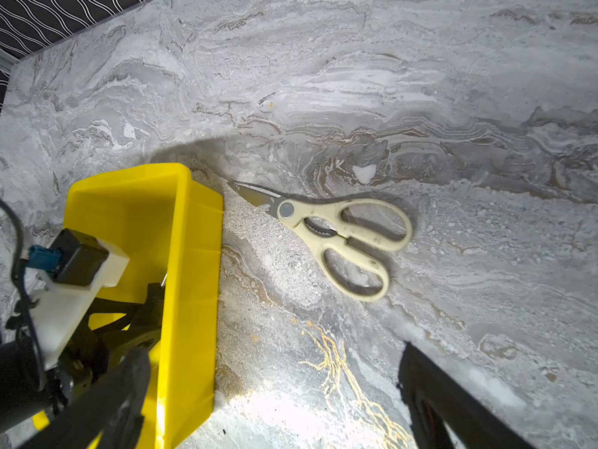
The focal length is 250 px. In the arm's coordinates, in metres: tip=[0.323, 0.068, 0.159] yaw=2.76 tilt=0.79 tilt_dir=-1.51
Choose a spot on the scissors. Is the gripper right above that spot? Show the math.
Scissors: at (292, 211)
Going straight down, the gripper lands at: (339, 315)
Gap right in the image ≈ -0.040 m
Gap up in the image ≈ 0.093 m
Image right, in the arm's axes = (cos(yaw), sin(yaw)) = (cos(2.76), sin(2.76)) = (-0.928, 0.372)
Image up, in the arm's axes = (-sin(yaw), cos(yaw)) = (-0.372, -0.928)
Move = gap right * image right + gap up * image up = -0.040 * (-0.928, 0.372) + 0.093 * (-0.372, -0.928) = (0.003, -0.101) m
Target = tip + move = (0.323, 0.068) + (0.003, -0.101) = (0.326, -0.033) m
Distance to move = sqrt(0.003^2 + (-0.101)^2) = 0.101 m
Lined up (within 0.02 m)? 0.101 >= 0.02, so no
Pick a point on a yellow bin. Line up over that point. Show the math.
Yellow bin: at (142, 208)
Going straight down, the gripper lands at: (339, 315)
Gap right in the image ≈ -0.255 m
Gap up in the image ≈ 0.120 m
Image right, in the arm's axes = (cos(yaw), sin(yaw)) = (cos(2.76), sin(2.76)) = (-0.928, 0.372)
Image up, in the arm's axes = (-sin(yaw), cos(yaw)) = (-0.372, -0.928)
Move = gap right * image right + gap up * image up = -0.255 * (-0.928, 0.372) + 0.120 * (-0.372, -0.928) = (0.192, -0.206) m
Target = tip + move = (0.323, 0.068) + (0.192, -0.206) = (0.515, -0.138) m
Distance to move = sqrt(0.192^2 + (-0.206)^2) = 0.282 m
Lined up to begin with (within 0.02 m)? 0.282 >= 0.02, so no
